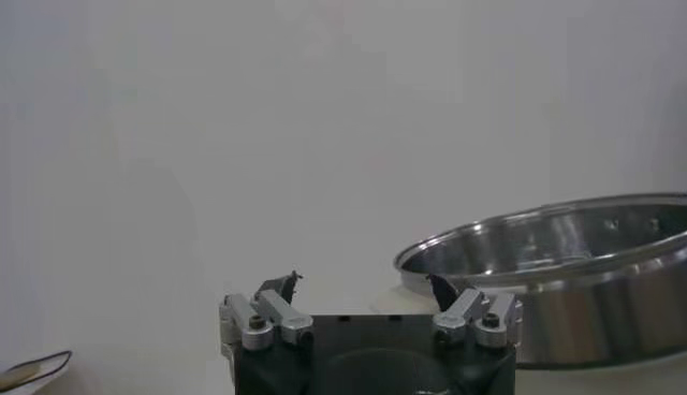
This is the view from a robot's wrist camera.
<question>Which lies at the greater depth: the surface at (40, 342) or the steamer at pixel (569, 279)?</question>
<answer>The surface at (40, 342) lies farther out.</answer>
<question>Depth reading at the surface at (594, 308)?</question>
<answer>Depth: 245 millimeters.</answer>
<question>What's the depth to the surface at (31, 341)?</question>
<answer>I'd estimate 621 millimeters.</answer>
